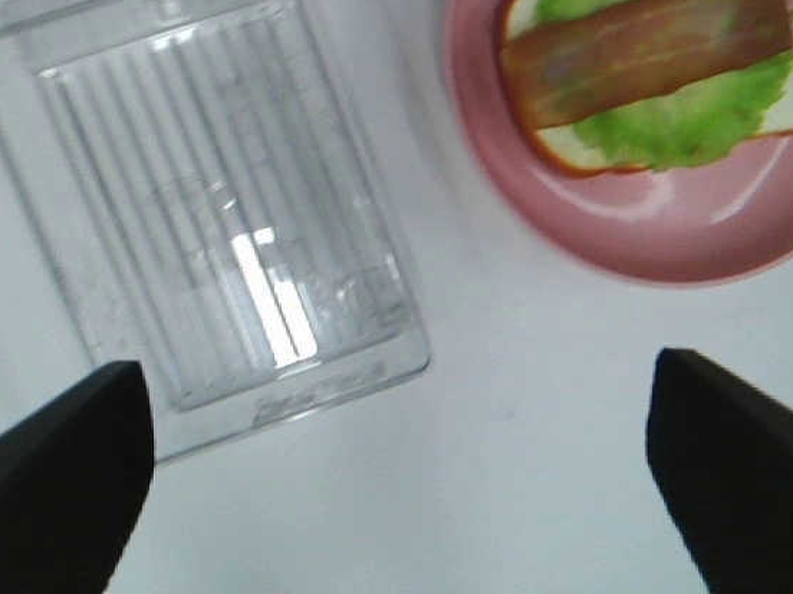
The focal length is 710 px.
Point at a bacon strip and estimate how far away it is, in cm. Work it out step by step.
Location: (644, 48)
Opposite edges: (507, 88), (787, 5)
Size in pixels = √((787 − 507)² + (88 − 5)²) = 292 px
Actual size ≈ 12.7 cm
Depth = focal length × actual size ÷ size in pixels = 710 × 12.7 ÷ 292 = 30.9 cm
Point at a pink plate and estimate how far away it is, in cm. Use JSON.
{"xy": [720, 221], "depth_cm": 34.4}
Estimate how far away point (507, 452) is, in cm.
35.0
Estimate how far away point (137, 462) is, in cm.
11.3
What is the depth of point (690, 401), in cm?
10.6
